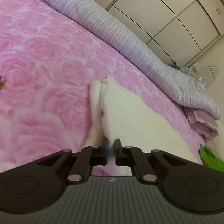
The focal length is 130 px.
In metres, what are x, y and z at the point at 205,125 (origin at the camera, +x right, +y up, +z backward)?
(0.836, -0.122, -0.939)

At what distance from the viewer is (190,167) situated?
6.5cm

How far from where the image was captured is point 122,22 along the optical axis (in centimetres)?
156.5

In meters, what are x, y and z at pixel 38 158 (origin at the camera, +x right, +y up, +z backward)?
(-0.087, -0.055, -0.130)

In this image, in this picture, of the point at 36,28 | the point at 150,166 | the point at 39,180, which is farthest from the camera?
the point at 36,28

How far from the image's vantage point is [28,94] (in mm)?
168

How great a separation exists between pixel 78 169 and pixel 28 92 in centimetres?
16.0

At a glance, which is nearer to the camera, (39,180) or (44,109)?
(39,180)

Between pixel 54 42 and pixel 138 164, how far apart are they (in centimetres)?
37.8

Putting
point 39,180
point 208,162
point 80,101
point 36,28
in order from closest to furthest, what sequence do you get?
point 39,180 < point 80,101 < point 36,28 < point 208,162

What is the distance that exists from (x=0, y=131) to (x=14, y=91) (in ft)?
0.228

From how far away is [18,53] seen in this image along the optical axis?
0.193 m

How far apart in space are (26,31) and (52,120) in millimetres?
285

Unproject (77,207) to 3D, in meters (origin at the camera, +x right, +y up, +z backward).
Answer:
(-0.015, -0.040, -0.043)

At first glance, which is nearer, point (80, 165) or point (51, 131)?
point (80, 165)

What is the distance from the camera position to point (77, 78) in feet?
0.950

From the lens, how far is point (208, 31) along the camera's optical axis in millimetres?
1471

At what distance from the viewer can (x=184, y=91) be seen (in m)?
0.878

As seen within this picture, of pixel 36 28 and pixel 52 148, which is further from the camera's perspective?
pixel 36 28

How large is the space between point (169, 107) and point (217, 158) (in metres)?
0.585

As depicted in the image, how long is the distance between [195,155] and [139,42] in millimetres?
756

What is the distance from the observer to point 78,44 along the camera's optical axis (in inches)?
16.22

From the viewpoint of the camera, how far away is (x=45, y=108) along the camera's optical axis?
17.9 cm
